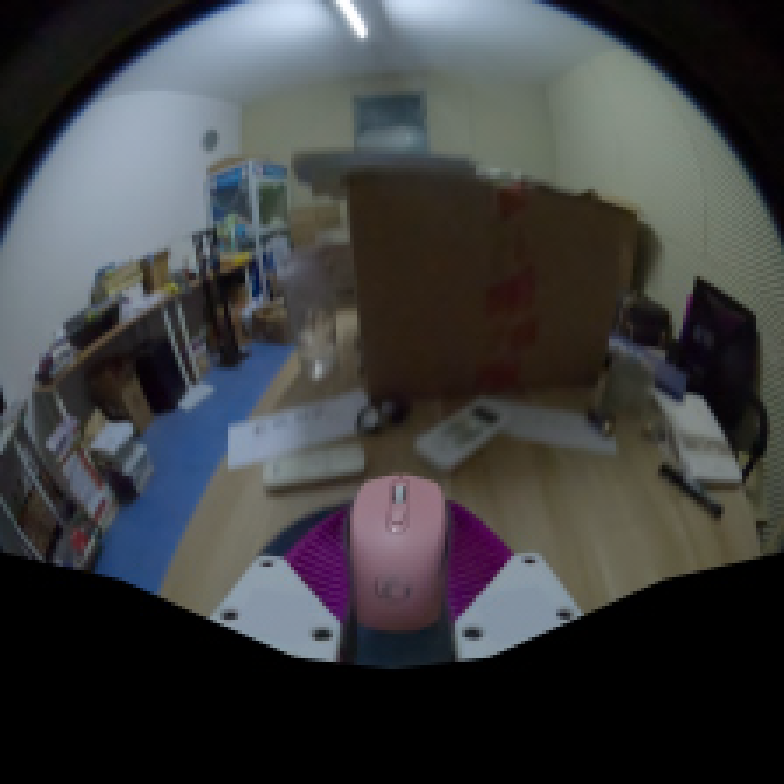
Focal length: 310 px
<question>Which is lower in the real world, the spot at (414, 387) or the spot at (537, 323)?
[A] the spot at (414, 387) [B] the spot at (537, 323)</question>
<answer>[A]</answer>
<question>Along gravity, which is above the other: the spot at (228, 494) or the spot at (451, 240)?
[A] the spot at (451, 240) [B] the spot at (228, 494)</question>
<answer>[A]</answer>
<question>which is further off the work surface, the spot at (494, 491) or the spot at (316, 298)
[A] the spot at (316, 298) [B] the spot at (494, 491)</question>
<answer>[A]</answer>
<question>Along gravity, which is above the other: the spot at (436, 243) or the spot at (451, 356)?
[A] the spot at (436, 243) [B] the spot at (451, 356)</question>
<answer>[A]</answer>
